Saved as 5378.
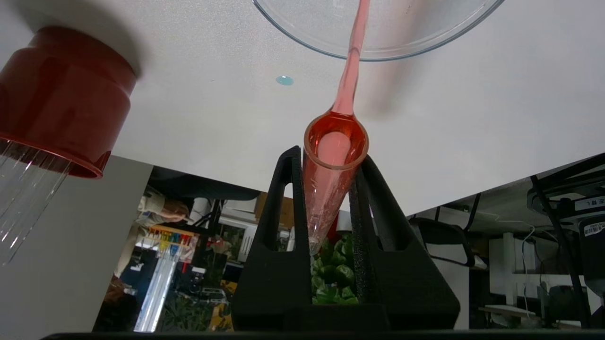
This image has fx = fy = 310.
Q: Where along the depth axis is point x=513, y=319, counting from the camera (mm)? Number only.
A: 2929
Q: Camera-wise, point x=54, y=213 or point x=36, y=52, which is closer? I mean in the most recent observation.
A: point x=36, y=52
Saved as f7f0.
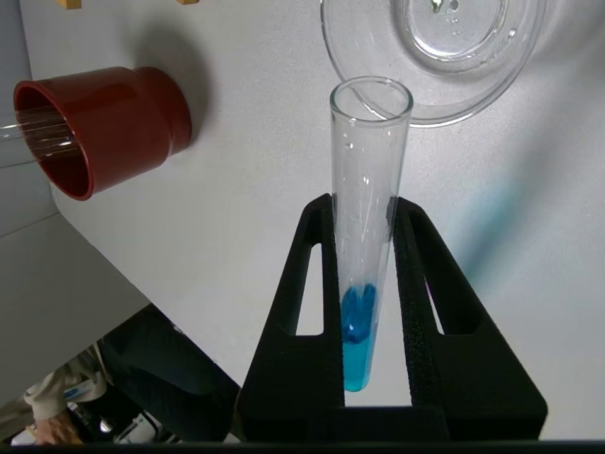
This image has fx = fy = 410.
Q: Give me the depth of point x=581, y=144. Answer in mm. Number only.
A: 172
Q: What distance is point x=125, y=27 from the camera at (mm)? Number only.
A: 324
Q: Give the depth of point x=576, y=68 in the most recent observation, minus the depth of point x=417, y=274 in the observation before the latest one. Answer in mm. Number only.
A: 87
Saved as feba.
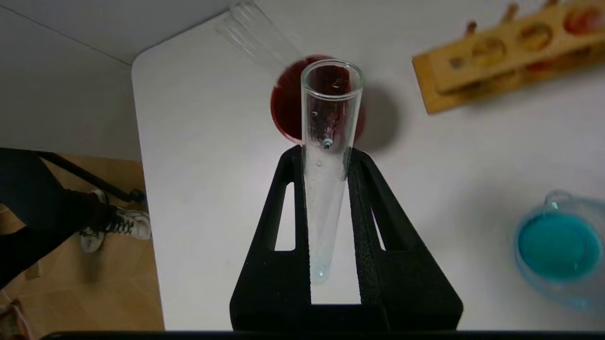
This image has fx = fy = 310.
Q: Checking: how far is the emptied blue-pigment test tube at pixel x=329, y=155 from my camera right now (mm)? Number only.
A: 112
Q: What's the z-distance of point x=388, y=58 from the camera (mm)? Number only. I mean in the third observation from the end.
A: 127
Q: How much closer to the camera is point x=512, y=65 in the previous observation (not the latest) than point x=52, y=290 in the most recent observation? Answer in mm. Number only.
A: 1466
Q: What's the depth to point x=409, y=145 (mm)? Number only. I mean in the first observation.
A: 278
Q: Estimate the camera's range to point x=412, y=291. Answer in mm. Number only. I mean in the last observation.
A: 69
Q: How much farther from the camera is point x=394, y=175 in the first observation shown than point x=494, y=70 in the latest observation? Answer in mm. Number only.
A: 118
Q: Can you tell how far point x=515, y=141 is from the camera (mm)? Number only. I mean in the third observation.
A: 298
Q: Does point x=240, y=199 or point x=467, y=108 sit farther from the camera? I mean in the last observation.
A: point x=240, y=199
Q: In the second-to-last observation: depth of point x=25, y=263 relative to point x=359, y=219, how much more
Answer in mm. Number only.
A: 513
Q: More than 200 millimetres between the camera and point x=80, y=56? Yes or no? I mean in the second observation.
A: Yes
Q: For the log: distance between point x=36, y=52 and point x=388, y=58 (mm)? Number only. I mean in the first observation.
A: 230
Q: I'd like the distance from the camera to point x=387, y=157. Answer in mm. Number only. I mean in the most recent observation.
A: 337
